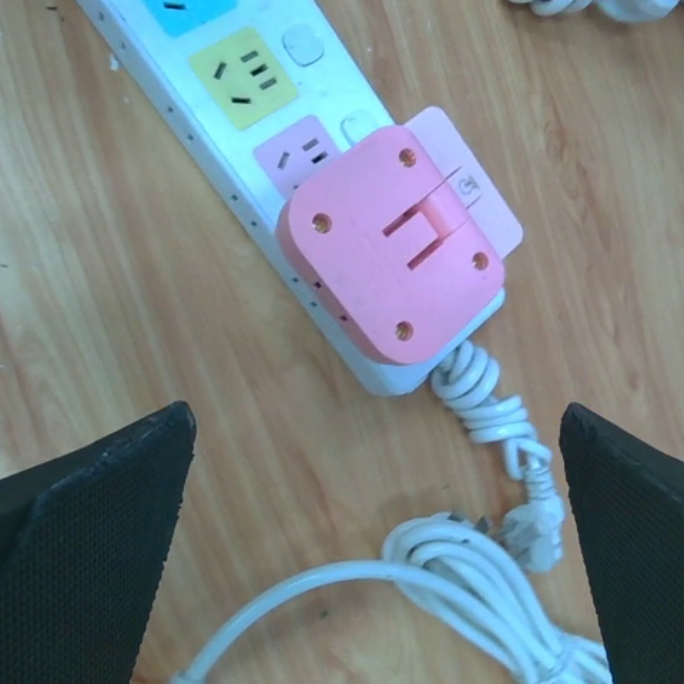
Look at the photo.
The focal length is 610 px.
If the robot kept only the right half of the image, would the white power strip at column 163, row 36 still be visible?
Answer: No
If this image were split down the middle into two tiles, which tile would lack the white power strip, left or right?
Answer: Right
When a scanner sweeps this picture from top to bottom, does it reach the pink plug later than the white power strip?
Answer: Yes
